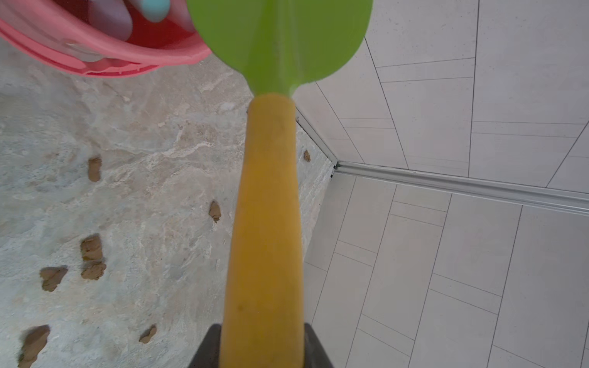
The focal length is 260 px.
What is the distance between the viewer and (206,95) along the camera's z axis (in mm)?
400

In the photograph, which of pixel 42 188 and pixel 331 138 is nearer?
pixel 42 188

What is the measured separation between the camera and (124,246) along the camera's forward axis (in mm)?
331

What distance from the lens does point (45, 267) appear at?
26.2 centimetres

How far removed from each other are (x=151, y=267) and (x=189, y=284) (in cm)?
8.7

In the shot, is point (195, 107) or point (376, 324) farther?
point (376, 324)

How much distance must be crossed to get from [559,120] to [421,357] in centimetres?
52.0

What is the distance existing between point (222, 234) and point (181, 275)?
0.099 metres

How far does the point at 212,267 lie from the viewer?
475mm

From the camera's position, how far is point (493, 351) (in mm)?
597

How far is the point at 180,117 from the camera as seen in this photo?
36.9cm

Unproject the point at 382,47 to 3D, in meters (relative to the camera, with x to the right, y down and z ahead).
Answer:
(0.124, -0.186, 0.398)

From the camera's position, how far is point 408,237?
28.71 inches

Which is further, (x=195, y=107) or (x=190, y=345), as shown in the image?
(x=190, y=345)

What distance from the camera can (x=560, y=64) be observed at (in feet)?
1.145

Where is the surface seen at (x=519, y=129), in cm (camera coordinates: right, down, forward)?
(36.1, -8.3, 47.3)

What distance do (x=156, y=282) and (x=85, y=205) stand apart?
0.521 feet
